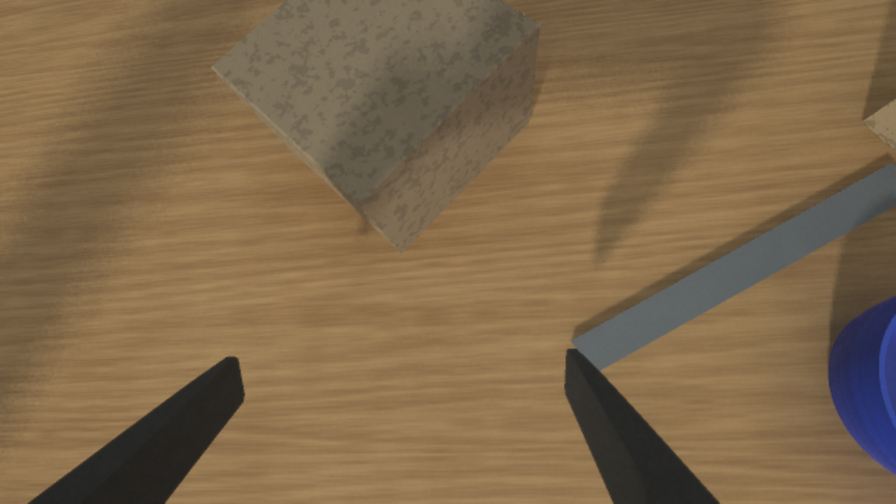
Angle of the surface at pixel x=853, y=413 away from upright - 11°
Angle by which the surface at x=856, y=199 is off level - 0°
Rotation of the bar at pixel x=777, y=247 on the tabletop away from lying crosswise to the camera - 28°
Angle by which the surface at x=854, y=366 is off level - 84°
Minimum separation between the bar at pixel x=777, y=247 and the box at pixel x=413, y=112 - 3.0 in
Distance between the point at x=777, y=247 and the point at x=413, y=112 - 5.8 in
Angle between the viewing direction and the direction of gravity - 17°
